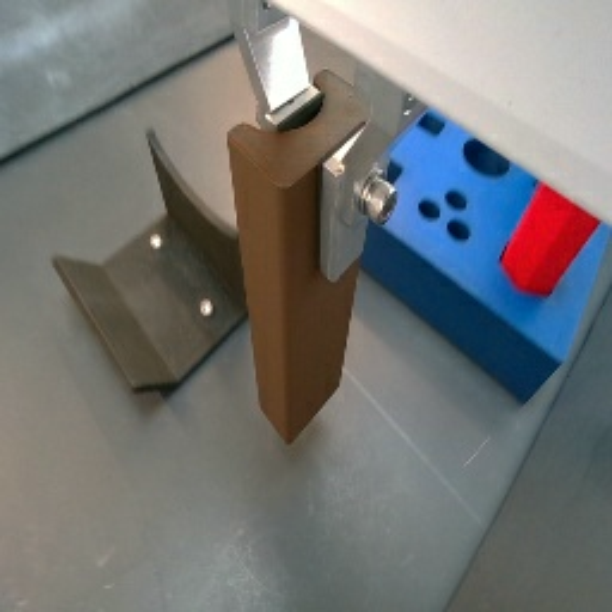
What's the depth of the point at (369, 56) in this frame?
[1] 38 cm
[2] 8 cm
[3] 18 cm
[2]
Find the depth of the point at (493, 311).
[1] 50 cm
[2] 94 cm
[3] 26 cm
[3]
How far off is the point at (163, 194) from whoever took this picture?
[1] 34 cm
[2] 49 cm
[1]
